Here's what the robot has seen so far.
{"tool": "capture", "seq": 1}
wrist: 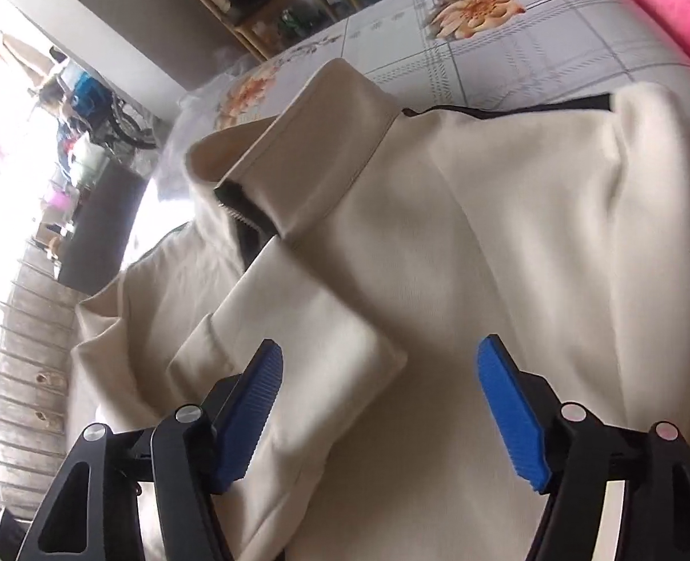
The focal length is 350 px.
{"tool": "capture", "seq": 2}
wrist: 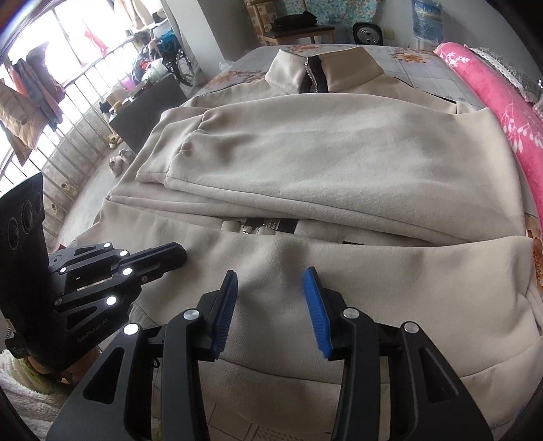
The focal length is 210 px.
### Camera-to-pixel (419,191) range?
approximately 11 cm

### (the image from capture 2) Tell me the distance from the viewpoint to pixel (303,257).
approximately 13 cm

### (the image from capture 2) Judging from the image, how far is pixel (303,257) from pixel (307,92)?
approximately 23 cm

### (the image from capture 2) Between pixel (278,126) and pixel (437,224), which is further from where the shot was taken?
pixel (278,126)

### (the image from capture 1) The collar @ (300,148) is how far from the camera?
approximately 18 cm

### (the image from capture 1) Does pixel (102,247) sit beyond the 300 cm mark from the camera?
nope

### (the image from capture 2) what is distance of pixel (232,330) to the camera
approximately 12 cm

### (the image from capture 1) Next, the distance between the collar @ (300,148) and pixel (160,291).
approximately 19 cm

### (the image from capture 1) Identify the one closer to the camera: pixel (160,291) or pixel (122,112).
pixel (160,291)

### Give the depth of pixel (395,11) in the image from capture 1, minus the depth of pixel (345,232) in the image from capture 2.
13 cm

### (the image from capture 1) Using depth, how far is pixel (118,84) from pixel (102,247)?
approximately 79 cm

